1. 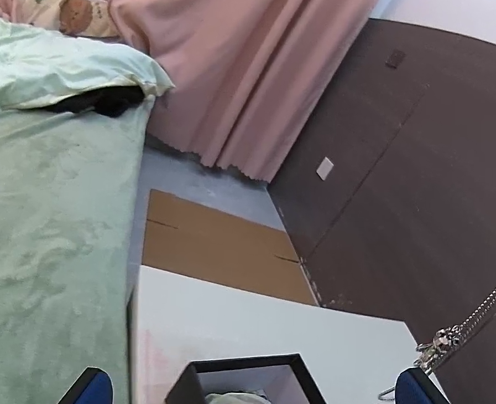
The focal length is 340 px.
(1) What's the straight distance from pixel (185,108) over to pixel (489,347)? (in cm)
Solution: 153.6 cm.
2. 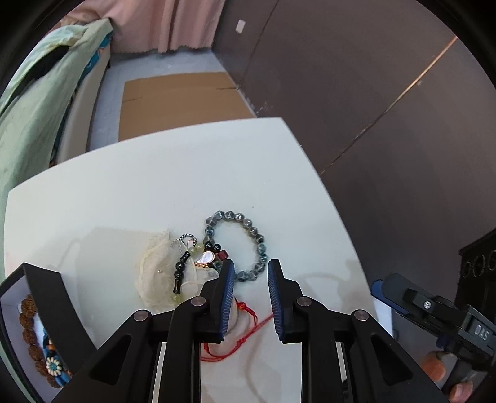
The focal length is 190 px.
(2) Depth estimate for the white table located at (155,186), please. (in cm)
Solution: 17.2 cm.
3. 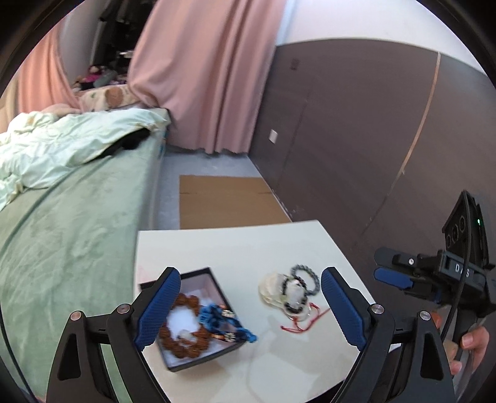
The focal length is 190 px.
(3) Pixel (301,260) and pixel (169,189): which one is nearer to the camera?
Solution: Pixel (301,260).
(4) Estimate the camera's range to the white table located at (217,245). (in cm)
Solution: 36.4 cm.
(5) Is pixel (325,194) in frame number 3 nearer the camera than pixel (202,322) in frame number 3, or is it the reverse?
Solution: Pixel (202,322) in frame number 3.
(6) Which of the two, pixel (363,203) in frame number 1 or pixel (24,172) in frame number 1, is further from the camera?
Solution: Pixel (363,203) in frame number 1.
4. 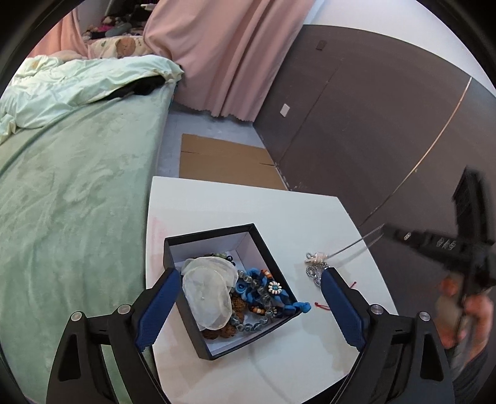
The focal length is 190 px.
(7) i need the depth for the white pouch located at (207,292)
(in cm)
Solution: 16.5 cm.
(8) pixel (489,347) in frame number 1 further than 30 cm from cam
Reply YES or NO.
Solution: YES.
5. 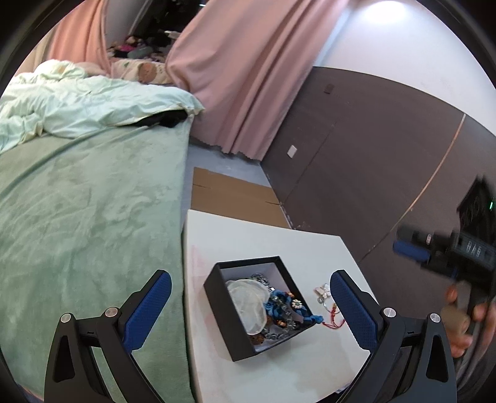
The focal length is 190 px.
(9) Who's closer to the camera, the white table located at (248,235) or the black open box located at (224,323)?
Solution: The black open box.
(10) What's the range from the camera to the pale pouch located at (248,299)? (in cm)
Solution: 21.6 cm.
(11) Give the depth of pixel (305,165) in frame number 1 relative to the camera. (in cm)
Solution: 171.1 cm.
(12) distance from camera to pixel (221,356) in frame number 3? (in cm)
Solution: 20.6 cm.
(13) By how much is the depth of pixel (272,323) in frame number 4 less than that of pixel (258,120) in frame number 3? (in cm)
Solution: 143.4 cm.
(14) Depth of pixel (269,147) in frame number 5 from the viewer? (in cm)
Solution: 180.7 cm.
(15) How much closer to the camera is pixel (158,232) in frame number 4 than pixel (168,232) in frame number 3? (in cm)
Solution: 12.8 cm.
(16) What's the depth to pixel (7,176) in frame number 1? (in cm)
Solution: 36.0 cm.
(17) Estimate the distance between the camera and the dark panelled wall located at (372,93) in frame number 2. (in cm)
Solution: 37.1 cm.
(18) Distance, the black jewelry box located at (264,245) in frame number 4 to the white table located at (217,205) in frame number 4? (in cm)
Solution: 12.2 cm.
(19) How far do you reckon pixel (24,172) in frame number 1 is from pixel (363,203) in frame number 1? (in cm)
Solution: 111.8 cm.
